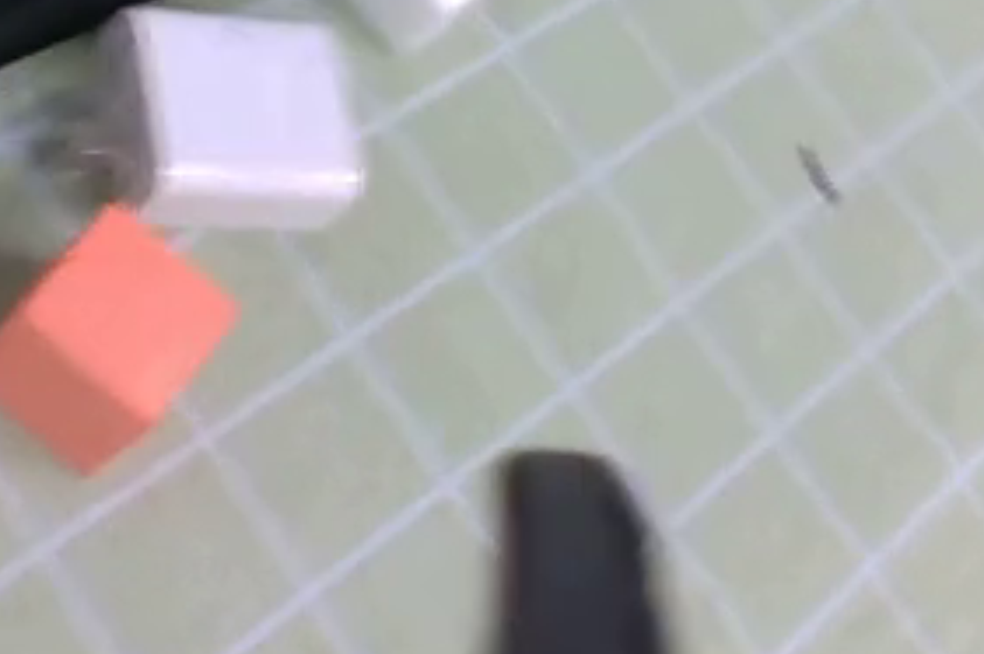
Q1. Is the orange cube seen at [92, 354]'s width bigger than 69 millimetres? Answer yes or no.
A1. No

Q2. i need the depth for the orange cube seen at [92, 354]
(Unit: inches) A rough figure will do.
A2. 17 inches

